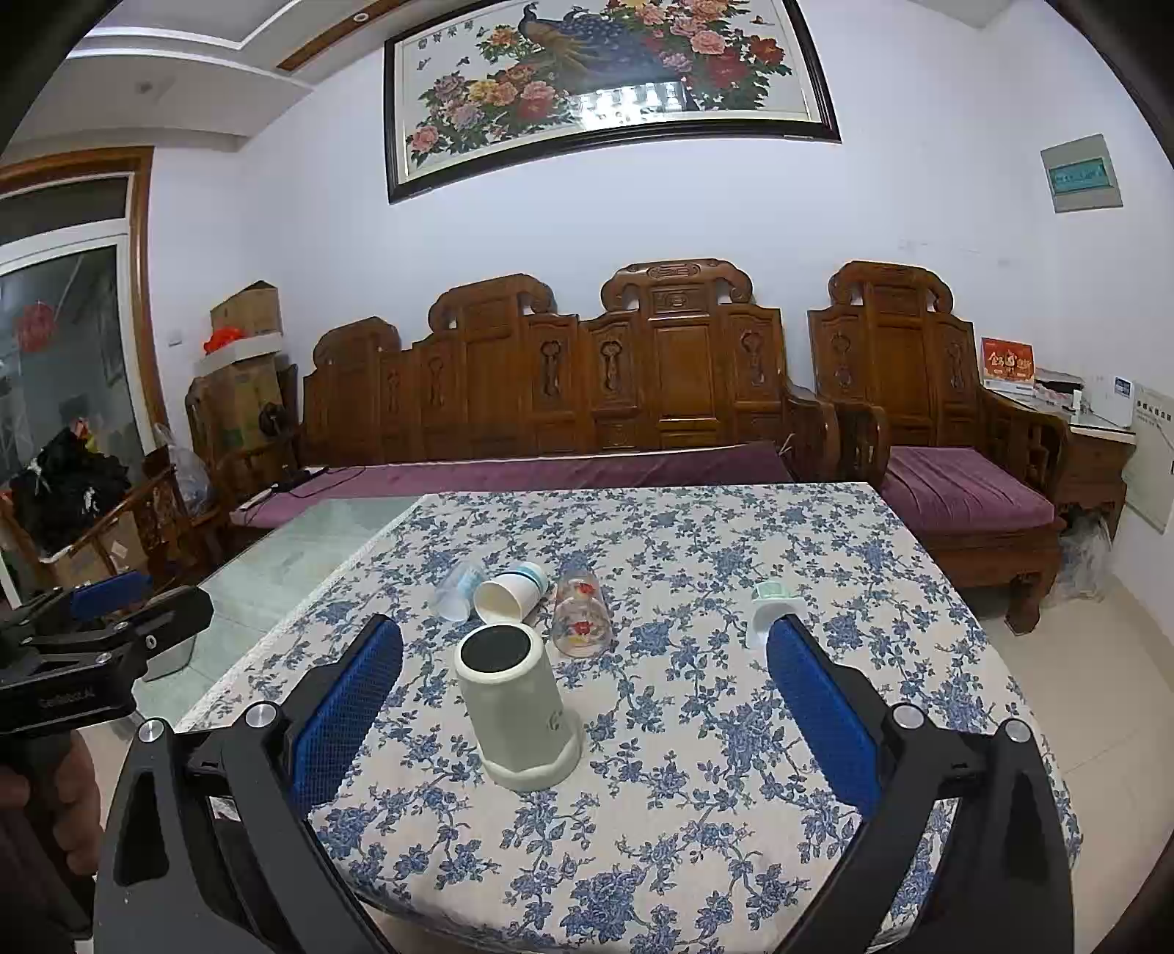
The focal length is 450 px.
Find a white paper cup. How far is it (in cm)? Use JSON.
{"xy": [507, 597], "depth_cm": 52.4}
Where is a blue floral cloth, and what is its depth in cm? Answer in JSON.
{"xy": [695, 829], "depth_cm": 27.0}
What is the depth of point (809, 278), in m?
1.308
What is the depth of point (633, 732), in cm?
37.7
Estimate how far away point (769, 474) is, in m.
1.193
